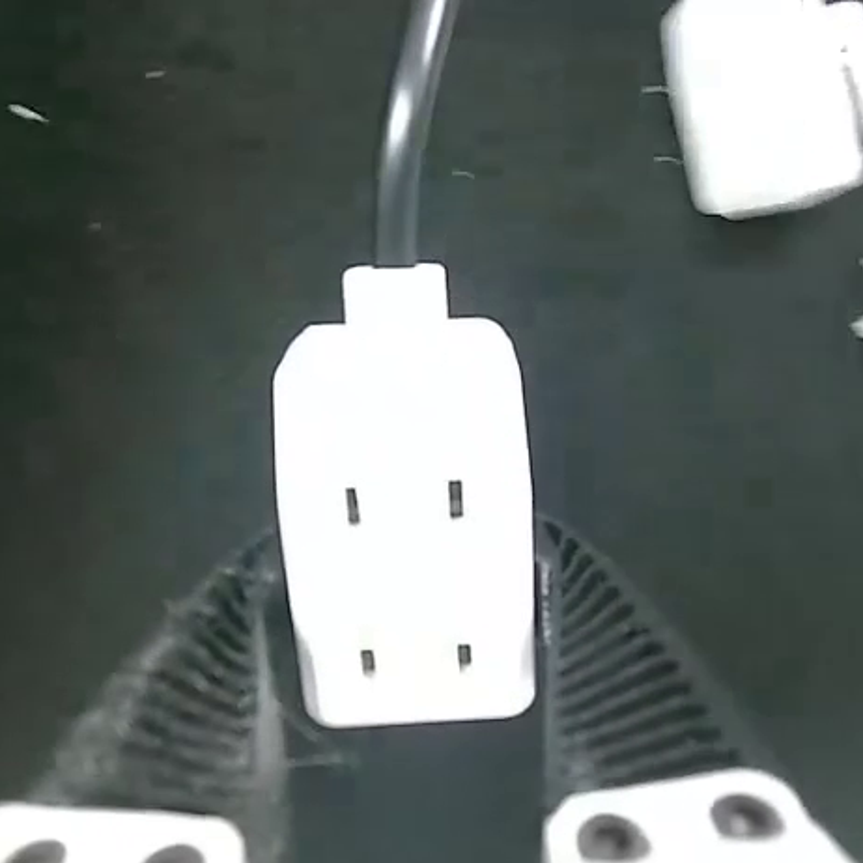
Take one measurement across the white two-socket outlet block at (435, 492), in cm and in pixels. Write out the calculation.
Real size ~ 3.4 cm
Edges: (276, 502), (532, 487)
Size in the image = sqrt((532 - 276)**2 + (502 - 487)**2) = 256 px
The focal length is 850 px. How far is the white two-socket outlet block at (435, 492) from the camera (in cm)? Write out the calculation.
Depth = focal length * real size / size in the image = 850 * 3.4 / 256 = 11.3 cm
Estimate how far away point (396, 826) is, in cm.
19.2
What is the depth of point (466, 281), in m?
0.194
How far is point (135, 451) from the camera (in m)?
0.177
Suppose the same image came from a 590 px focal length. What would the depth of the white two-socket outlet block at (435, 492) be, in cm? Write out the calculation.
Depth = focal length * real size / size in the image = 590 * 3.4 / 256 = 7.8 cm
